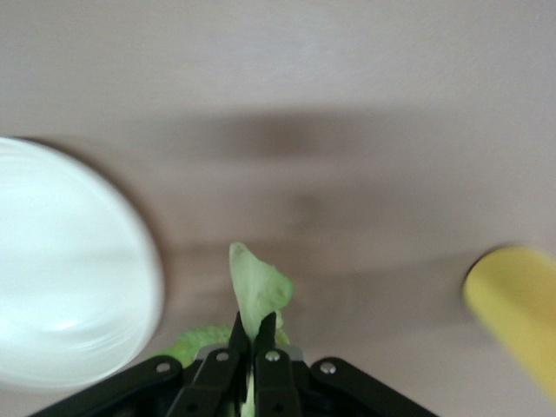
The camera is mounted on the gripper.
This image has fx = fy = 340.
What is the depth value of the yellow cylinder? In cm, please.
21.4
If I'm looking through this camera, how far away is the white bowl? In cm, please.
25.9
